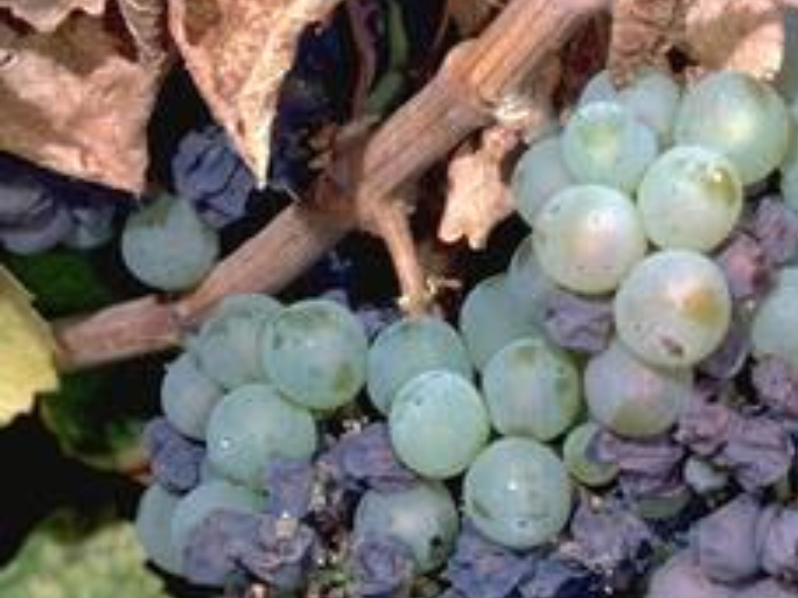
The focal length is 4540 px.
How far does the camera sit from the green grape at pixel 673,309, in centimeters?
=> 62
